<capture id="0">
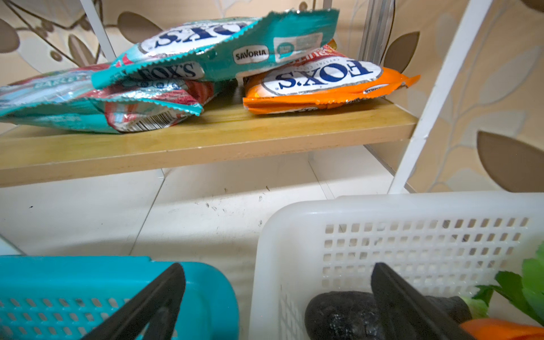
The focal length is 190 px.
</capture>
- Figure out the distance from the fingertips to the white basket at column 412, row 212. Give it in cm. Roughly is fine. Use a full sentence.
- Distance from the claw tips to the white basket at column 412, row 212 is estimated at 12cm.
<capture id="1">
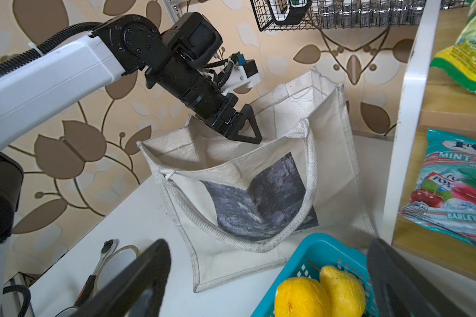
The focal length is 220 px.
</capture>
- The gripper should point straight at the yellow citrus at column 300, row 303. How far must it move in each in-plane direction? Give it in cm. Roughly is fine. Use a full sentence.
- Relative to where the gripper currently aims, the yellow citrus at column 300, row 303 lies 4cm right and 20cm down.
